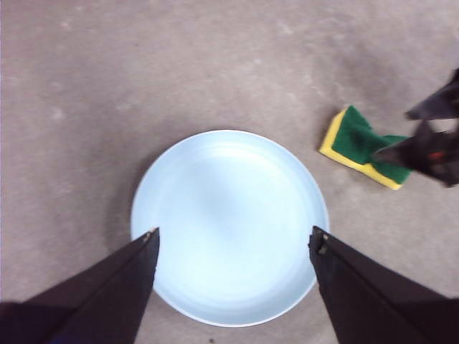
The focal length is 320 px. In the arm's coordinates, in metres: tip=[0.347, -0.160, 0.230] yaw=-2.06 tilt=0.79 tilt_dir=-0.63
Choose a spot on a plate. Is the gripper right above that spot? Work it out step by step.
Plate: at (229, 226)
Spot straight below the gripper: (207, 286)
Gap right in the picture ≈ 0.023 m
Gap up in the picture ≈ 0.061 m
Picture right, in the arm's axes = (cos(yaw), sin(yaw)) = (cos(-2.06), sin(-2.06)) = (-0.470, -0.883)
Picture up, in the arm's axes = (-sin(yaw), cos(yaw)) = (0.883, -0.470)
Move = gap right · picture right + gap up · picture up = 0.023 · (-0.470, -0.883) + 0.061 · (0.883, -0.470) = (0.043, -0.049) m
New position = tip + move = (0.347, -0.160) + (0.043, -0.049) = (0.390, -0.209) m
Length of the move = √(0.043² + (-0.049)²) = 0.065 m
Lined up (within 0.02 m)? 0.065 ≥ 0.02, so no
